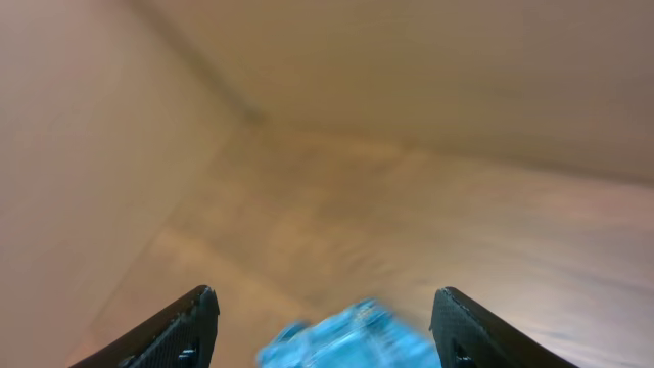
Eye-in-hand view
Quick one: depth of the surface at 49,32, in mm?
587 millimeters
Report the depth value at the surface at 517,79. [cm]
43.4 centimeters
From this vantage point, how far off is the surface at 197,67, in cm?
83.3 centimeters
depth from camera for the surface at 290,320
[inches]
22.6 inches
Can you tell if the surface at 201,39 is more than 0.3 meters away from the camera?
Yes
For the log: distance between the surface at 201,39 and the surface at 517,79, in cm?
62.0 centimeters
